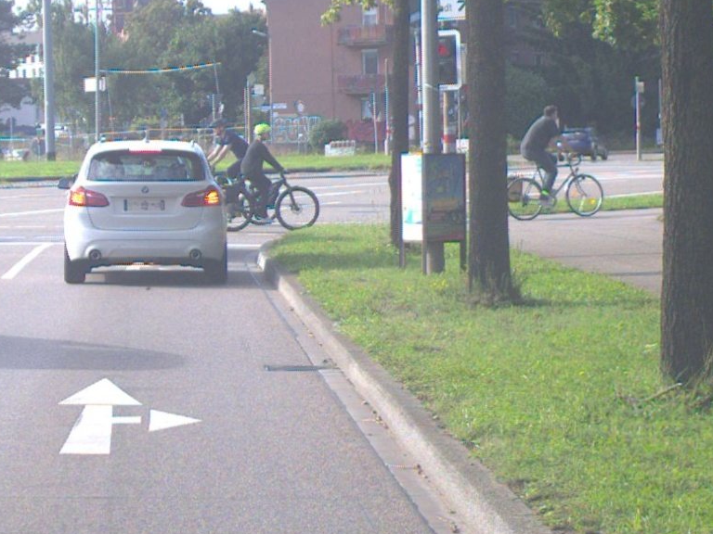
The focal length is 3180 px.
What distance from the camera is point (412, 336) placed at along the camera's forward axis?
23252 mm

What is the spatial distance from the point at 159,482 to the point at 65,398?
5081 mm

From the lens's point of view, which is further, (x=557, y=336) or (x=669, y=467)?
(x=557, y=336)

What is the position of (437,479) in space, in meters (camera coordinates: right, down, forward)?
(0.38, 1.01, 15.17)

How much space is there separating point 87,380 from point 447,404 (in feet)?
14.4

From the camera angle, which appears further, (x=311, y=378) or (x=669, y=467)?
(x=311, y=378)

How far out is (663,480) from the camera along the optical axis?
43.8 feet

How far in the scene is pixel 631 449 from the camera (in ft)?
48.0

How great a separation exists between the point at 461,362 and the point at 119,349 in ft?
14.8

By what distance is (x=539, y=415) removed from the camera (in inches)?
630

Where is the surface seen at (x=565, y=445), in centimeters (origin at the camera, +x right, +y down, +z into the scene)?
(96, 81, 1468)

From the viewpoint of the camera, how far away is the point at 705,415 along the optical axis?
52.4ft

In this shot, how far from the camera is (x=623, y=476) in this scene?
13313 millimetres

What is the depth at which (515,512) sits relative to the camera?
12.6 meters

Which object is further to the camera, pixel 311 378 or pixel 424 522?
pixel 311 378

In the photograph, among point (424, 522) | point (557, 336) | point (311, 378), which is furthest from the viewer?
point (557, 336)

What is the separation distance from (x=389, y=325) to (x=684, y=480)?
1104 cm

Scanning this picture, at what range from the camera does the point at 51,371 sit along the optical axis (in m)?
22.0

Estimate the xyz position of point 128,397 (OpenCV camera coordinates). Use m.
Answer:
(-1.42, 0.81, 19.85)

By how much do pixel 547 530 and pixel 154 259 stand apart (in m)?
22.5

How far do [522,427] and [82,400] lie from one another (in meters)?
4.83

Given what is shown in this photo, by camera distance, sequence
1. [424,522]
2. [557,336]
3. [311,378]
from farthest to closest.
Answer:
[557,336], [311,378], [424,522]

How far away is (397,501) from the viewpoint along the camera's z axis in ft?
47.0
